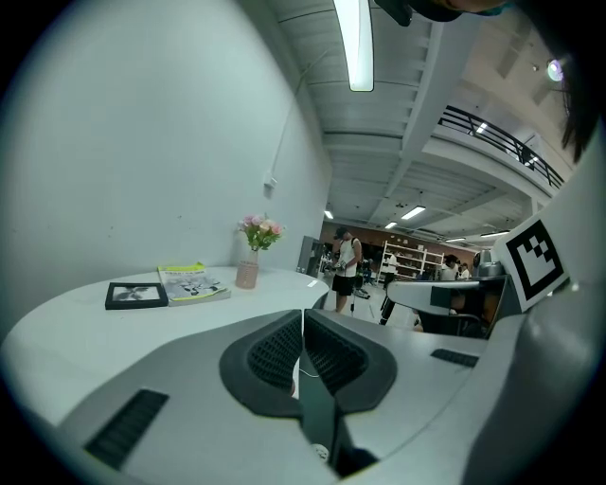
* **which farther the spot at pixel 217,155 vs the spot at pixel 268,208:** the spot at pixel 268,208
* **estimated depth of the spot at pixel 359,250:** 2.357 m
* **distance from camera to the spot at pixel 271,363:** 0.067 m
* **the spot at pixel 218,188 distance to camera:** 0.622 m
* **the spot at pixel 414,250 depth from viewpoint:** 4.507 m
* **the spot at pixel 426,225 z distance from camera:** 4.228 m
